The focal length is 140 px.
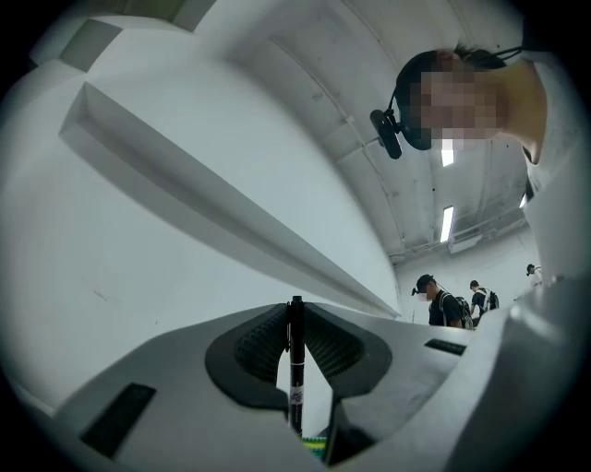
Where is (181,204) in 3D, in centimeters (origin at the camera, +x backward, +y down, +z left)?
(-41.5, -11.5, 40.5)

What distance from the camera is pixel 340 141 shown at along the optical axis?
1.60m

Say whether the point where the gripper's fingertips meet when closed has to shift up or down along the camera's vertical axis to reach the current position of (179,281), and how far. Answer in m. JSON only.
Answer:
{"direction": "down", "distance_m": 0.087}

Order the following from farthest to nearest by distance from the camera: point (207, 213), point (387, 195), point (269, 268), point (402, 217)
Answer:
1. point (402, 217)
2. point (387, 195)
3. point (269, 268)
4. point (207, 213)

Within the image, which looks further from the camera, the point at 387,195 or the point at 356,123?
the point at 387,195

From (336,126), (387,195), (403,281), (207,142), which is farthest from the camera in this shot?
(403,281)

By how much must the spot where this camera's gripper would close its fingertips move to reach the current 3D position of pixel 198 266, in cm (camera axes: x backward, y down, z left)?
(-29.5, 4.9, 32.8)

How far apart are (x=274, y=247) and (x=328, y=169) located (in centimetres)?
120.5

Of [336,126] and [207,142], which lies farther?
[336,126]

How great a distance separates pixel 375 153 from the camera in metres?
1.85

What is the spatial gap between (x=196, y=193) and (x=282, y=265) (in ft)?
1.65

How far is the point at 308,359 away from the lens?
23.21 inches

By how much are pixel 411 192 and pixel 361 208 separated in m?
1.27

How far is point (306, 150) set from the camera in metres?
1.11

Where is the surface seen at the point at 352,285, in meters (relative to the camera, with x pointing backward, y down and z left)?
(-1.089, 0.415, -0.485)

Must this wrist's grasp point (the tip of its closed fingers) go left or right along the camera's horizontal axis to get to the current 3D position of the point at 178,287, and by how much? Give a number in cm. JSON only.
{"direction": "left", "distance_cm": 35.9}

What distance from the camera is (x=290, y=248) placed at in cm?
70.3

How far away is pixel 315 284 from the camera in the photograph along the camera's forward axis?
85.6cm

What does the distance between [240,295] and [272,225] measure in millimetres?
302

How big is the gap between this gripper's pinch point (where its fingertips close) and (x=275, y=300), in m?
0.55

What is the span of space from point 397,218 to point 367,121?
2.33 meters

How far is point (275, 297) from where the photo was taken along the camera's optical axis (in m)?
0.60

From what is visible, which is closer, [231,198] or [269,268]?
[231,198]

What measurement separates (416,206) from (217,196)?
365.2 cm

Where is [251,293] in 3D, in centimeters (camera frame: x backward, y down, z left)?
(-52.1, 23.0, 17.1)

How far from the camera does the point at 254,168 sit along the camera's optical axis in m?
0.53

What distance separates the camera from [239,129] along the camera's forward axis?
1.747 ft
